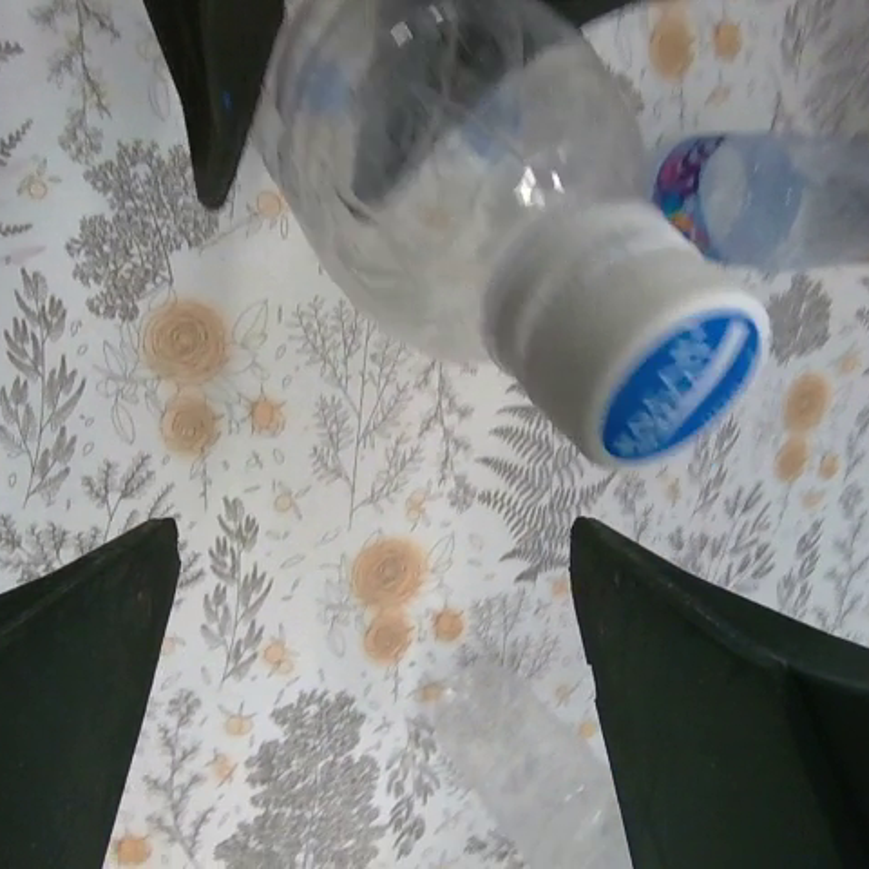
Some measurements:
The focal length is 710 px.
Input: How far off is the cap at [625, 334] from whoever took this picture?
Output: 0.081 meters
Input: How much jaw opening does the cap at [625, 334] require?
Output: 0.034 meters
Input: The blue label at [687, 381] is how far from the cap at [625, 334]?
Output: 0.011 meters
